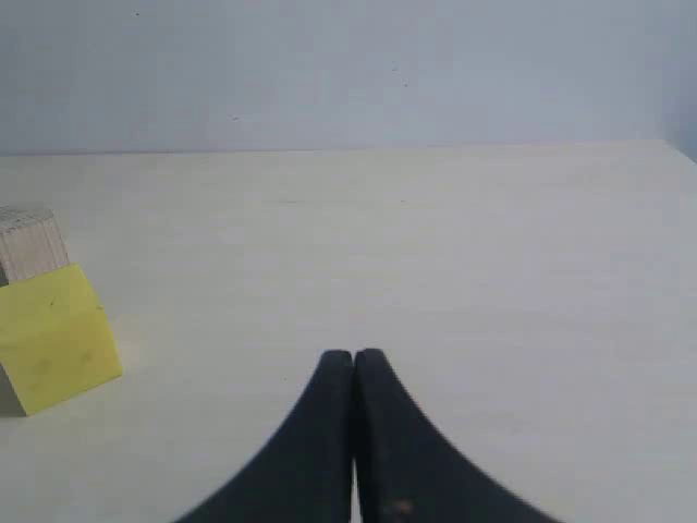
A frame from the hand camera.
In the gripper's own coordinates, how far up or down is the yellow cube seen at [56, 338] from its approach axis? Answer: down 3.8 inches
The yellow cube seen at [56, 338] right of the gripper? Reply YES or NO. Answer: NO
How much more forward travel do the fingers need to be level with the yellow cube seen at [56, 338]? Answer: 7.4 inches
